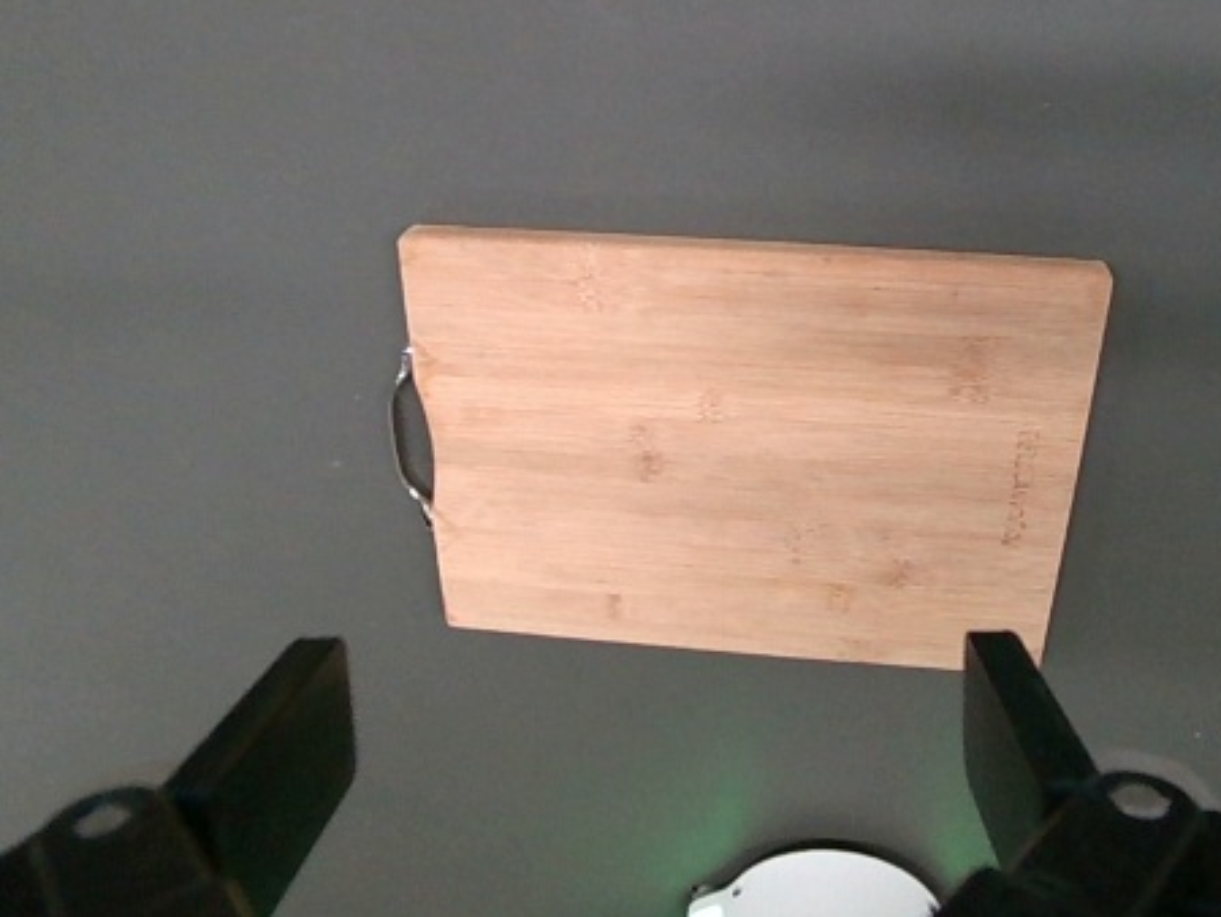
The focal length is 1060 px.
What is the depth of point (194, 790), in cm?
11.4
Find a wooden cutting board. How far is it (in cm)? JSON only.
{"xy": [758, 449], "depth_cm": 52.1}
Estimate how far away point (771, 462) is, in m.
0.524
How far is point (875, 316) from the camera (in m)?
0.486
